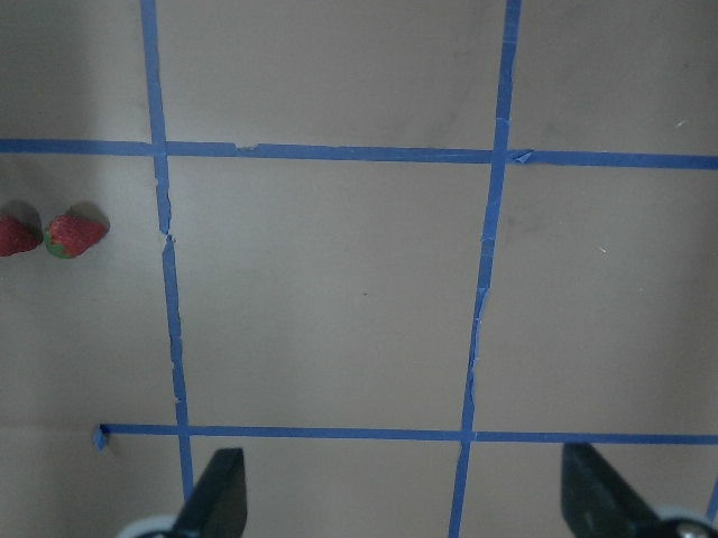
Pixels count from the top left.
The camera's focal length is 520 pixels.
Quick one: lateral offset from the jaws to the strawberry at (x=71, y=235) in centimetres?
22 cm to the left
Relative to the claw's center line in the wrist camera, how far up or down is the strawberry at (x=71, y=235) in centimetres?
6 cm up
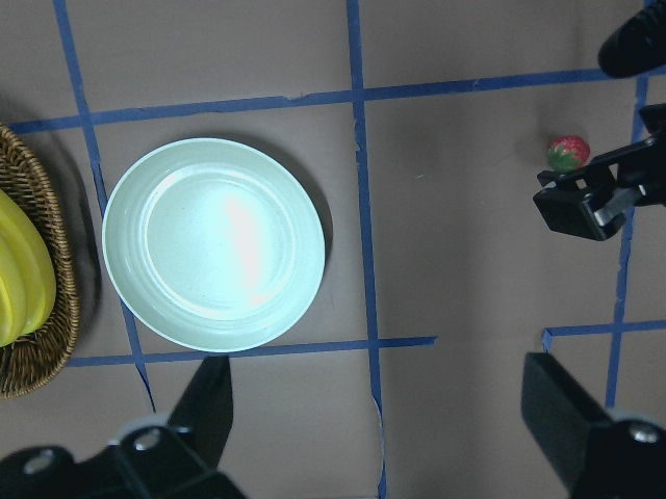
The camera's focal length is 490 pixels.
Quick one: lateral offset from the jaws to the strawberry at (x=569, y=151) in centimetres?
17 cm to the right
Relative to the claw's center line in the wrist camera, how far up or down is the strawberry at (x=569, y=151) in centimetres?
7 cm up
